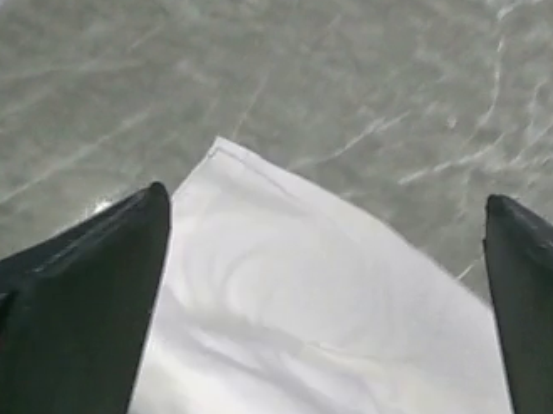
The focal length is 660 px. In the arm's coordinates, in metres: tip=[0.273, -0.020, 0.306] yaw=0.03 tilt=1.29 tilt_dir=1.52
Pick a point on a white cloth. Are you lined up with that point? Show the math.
White cloth: pixel (322, 381)
Going straight down, the gripper lands at: (223, 332)
Gap right in the image: about 0.065 m
Gap up in the image: about -0.027 m
Image right, in the arm's axes = (cos(yaw), sin(yaw)) = (cos(0.03), sin(0.03)) = (1.000, 0.030)
Image up, in the arm's axes = (-sin(yaw), cos(yaw)) = (-0.030, 1.000)
Move = gap right * image right + gap up * image up = 0.065 * (1.000, 0.030) + (-0.027) * (-0.030, 1.000) = (0.066, -0.025) m
New position = tip + move = (0.273, -0.020) + (0.066, -0.025) = (0.339, -0.045) m
Length of the move = sqrt(0.066^2 + (-0.025)^2) = 0.071 m
Lined up (within 0.02 m)? 0.071 >= 0.02, so no
